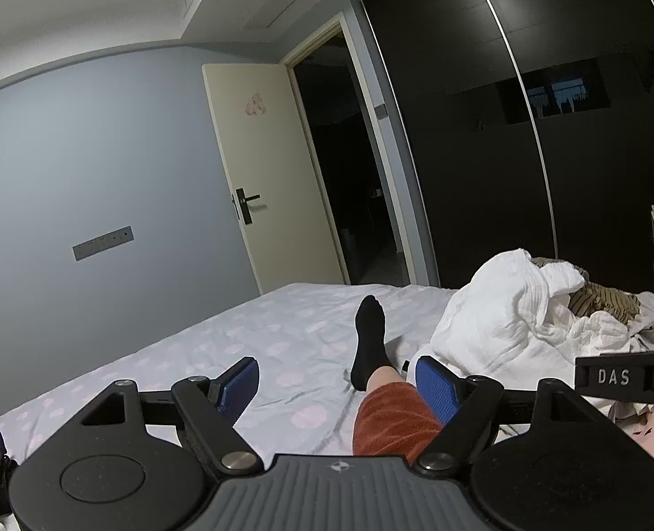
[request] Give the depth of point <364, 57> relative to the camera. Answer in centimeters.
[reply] That's 186.3cm.
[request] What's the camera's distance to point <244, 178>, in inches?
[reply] That's 88.1in.
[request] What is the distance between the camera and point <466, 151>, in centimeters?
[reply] The depth is 166.5cm.
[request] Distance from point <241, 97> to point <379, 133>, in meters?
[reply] Close to 1.065m.
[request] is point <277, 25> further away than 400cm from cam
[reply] No
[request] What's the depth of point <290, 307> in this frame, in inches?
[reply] Estimated at 50.3in.
